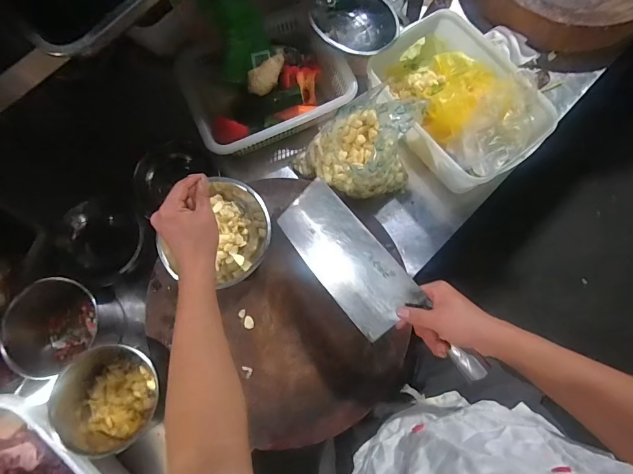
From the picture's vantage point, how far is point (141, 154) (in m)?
0.722

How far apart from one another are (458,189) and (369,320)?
33.5cm

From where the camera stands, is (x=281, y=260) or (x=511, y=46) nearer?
(x=281, y=260)

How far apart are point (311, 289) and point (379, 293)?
143 mm

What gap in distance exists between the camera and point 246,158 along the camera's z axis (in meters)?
0.830

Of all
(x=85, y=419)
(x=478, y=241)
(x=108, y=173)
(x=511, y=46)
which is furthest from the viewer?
(x=478, y=241)

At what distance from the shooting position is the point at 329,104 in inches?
27.52

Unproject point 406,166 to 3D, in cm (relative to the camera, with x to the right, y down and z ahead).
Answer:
(18.2, -14.1, 75.3)

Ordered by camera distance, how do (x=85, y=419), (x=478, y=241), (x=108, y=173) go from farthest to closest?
(x=478, y=241) > (x=108, y=173) > (x=85, y=419)

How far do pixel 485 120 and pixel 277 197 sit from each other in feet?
1.246

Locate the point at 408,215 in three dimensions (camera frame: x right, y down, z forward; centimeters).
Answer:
(17.6, -4.0, 72.1)

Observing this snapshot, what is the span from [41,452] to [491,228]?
2084 millimetres

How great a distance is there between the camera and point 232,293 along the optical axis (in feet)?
2.048

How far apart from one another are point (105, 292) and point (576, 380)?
2.381 ft

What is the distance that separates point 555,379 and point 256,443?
0.408 metres

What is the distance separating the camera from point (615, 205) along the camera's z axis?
155.6 centimetres

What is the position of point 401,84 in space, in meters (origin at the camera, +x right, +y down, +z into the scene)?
(0.175, -0.316, 0.778)

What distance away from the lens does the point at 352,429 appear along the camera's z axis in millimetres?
611

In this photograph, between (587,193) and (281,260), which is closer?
(281,260)

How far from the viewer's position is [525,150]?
65.8 cm

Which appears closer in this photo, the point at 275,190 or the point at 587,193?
the point at 275,190

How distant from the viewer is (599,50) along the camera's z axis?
0.815m

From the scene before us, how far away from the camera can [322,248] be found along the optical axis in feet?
1.789
